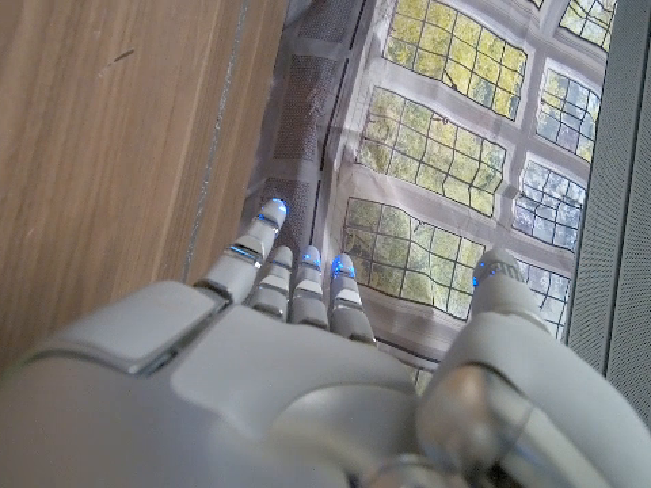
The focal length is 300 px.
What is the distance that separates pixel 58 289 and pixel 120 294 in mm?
66

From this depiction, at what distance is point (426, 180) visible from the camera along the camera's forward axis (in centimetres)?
64.3

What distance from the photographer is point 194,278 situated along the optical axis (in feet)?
1.420

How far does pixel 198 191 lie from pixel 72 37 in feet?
0.728

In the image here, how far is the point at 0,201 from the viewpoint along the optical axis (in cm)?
14.2

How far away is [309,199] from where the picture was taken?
63.1 centimetres

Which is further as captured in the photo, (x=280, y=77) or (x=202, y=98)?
(x=280, y=77)

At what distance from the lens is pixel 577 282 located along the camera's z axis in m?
1.407

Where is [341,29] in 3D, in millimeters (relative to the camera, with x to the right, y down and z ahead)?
(36, -424, 658)

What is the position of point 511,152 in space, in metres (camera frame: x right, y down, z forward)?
(0.447, -0.201, 0.699)

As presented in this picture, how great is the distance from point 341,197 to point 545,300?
0.557 metres

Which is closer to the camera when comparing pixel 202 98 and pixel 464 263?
pixel 202 98

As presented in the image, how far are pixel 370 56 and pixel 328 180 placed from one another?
0.264 m

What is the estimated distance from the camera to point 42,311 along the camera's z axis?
0.177m

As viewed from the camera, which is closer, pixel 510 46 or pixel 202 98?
pixel 202 98

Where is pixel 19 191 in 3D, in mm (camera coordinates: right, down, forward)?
(-142, -22, 150)

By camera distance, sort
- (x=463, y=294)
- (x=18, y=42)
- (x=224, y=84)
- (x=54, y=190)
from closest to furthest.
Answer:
(x=18, y=42) → (x=54, y=190) → (x=224, y=84) → (x=463, y=294)

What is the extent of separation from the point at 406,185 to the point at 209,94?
1.351 ft

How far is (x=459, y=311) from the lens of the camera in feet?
2.159

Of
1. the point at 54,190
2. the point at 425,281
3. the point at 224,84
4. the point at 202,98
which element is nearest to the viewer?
the point at 54,190

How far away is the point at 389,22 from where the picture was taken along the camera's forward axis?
0.666m

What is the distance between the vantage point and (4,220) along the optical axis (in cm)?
14.6

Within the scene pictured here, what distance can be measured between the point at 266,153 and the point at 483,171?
49.2 cm
